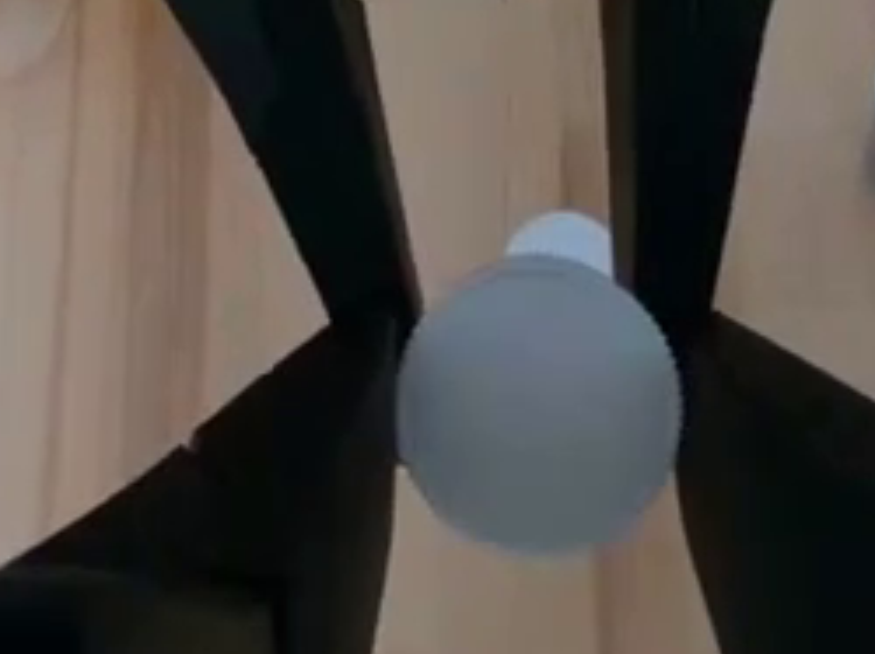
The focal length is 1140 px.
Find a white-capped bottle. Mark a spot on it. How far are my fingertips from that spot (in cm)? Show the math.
Where the fingertips would meet: at (554, 373), depth ≈ 11.0 cm
White-capped bottle: at (540, 403), depth ≈ 10.1 cm
Ahead = object depth - fingertip depth = 10.1 - 11.0 = -0.9 cm
Right of the fingertips ≈ -0.2 cm
Down from the fingertips ≈ 0.1 cm
Straight-line distance = √(ahead² + right² + down²) = √((-0.9)² + (-0.2)² + 0.1²) = 0.9 cm
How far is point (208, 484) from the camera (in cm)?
7.0
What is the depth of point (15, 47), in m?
0.385
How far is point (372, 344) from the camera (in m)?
0.096
